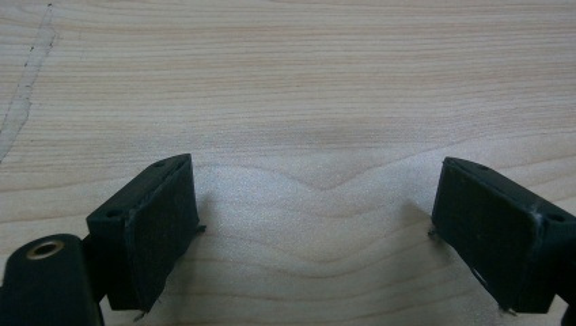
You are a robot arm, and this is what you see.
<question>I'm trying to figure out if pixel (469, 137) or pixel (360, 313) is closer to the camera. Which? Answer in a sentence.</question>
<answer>I'd say pixel (360, 313).</answer>
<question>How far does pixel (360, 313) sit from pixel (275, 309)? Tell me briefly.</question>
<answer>Best guess: 0.028 m.</answer>
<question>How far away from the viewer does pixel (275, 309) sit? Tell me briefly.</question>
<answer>0.097 m.</answer>
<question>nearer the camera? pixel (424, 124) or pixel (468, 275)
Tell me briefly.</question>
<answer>pixel (468, 275)</answer>
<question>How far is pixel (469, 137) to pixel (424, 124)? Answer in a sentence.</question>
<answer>I'd say 0.019 m.</answer>
